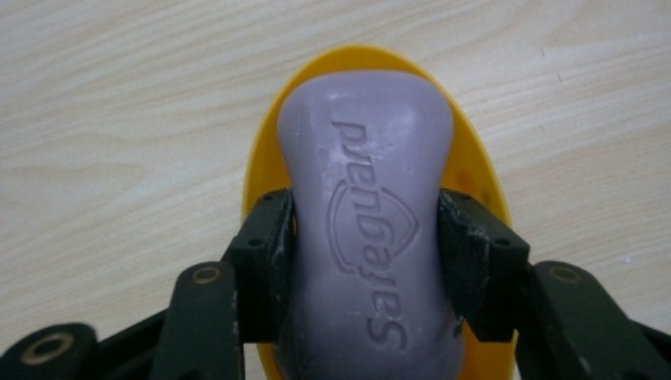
> What is the distance between the camera and the soap @ (366,230) (inches)?
3in
> Given 8in, is point (149,266) nearer the camera than that?
yep
> Please tell me the depth of point (310,233) as seen from the camera. Measure in inches.
3in
> How far from the camera would you say point (524,148) is (inches)?
6in
> Give the 3D distance separating point (149,266) and the soap @ (366,230). Measure in inches.
5in
> In terms of distance from the camera, does point (355,148) exceed the dish @ (475,170)?
nope
> Depth reading at point (124,21) (inches)?
7in
